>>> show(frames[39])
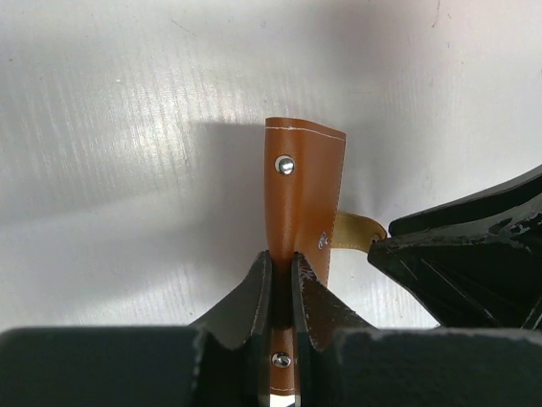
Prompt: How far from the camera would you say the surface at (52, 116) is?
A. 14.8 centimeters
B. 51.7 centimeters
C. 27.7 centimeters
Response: A

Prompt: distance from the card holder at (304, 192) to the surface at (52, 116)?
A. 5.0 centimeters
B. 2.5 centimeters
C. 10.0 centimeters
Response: C

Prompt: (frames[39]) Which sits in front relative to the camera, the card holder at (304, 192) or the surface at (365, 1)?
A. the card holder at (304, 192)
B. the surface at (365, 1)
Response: A

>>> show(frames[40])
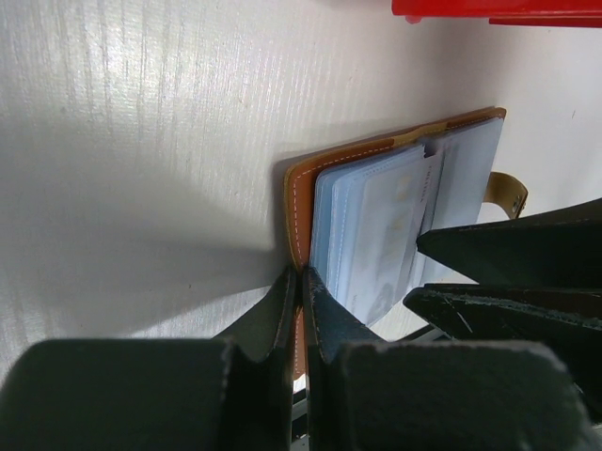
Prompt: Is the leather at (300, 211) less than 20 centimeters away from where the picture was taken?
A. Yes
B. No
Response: A

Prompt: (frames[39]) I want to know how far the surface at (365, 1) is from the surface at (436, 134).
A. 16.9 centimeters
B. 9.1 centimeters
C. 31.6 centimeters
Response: B

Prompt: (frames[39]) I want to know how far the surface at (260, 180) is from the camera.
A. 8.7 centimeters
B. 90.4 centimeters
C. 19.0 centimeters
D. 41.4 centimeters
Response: C

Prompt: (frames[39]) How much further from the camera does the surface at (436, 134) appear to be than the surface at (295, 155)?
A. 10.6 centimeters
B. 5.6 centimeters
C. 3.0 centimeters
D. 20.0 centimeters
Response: A

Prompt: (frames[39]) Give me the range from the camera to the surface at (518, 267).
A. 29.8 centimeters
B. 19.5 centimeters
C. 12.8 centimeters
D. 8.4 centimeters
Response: C

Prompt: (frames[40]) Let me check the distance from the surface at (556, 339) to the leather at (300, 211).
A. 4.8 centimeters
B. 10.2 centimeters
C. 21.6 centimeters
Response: B

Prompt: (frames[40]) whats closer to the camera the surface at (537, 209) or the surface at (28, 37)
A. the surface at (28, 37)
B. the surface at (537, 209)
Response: A

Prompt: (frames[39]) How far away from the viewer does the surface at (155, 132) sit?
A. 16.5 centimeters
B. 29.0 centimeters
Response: A

